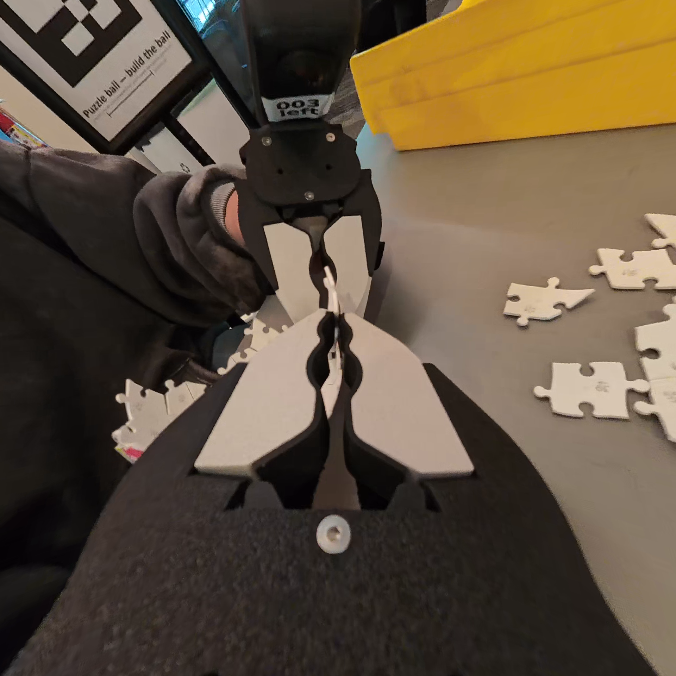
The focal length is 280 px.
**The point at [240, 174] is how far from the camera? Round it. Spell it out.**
eleven inches

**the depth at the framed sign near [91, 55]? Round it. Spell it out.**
seventeen inches

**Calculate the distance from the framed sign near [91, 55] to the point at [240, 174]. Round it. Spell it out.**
sixteen inches

